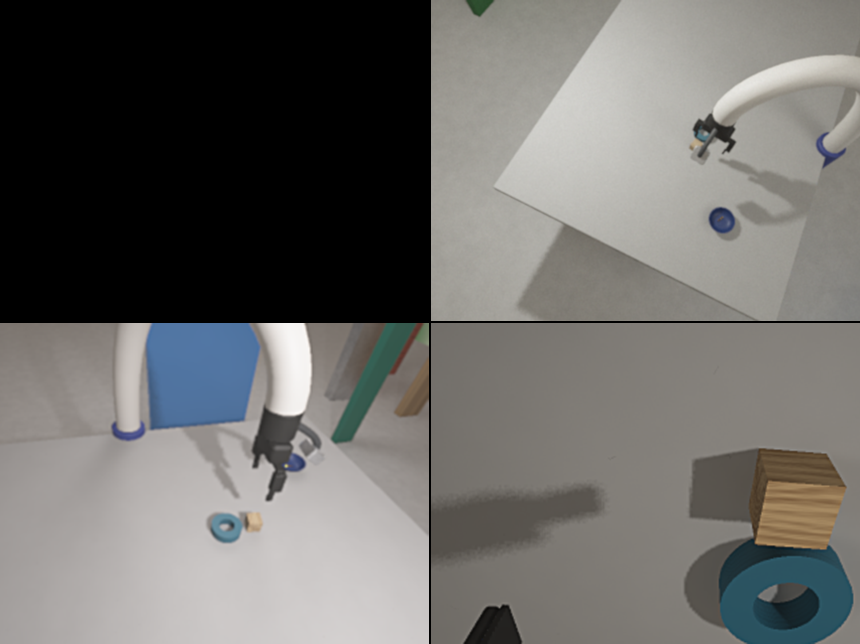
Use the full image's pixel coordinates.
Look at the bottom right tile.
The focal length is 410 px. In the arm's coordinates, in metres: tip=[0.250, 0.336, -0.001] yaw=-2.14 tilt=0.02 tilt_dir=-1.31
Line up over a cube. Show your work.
Cube: pixel (795, 499)
Spot straight below the gripper: (702, 458)
Gap right in the picture ≈ 0.035 m
Gap up in the picture ≈ -0.003 m
Picture right, in the arm's axes = (cos(yaw), sin(yaw)) = (cos(-2.14), sin(-2.14)) = (-0.539, -0.842)
Picture up, in the arm's axes = (-sin(yaw), cos(yaw)) = (0.842, -0.539)
Move = gap right × picture right + gap up × picture up = 0.035 × (-0.539, -0.842) + (-0.003) × (0.842, -0.539) = (-0.021, -0.028) m
New position = tip + move = (0.250, 0.336) + (-0.021, -0.028) = (0.229, 0.308) m
Distance to move = √((-0.021)² + (-0.028)²) = 0.035 m
Lined up to begin with (within 0.02 m)? 0.035 ≥ 0.02, so no
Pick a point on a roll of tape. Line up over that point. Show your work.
Roll of tape: pixel (784, 616)
Spot straight below the gripper: (702, 458)
Gap right in the picture ≈ 0.044 m
Gap up in the picture ≈ -0.086 m
Picture right, in the arm's axes = (cos(yaw), sin(yaw)) = (cos(-2.14), sin(-2.14)) = (-0.539, -0.842)
Picture up, in the arm's axes = (-sin(yaw), cos(yaw)) = (0.842, -0.539)
Move = gap right × picture right + gap up × picture up = 0.044 × (-0.539, -0.842) + (-0.086) × (0.842, -0.539) = (-0.096, 0.009) m
New position = tip + move = (0.250, 0.336) + (-0.096, 0.009) = (0.154, 0.345) m
Distance to move = √((-0.096)² + 0.009²) = 0.096 m
Lined up to begin with (within 0.02 m)? 0.096 ≥ 0.02, so no
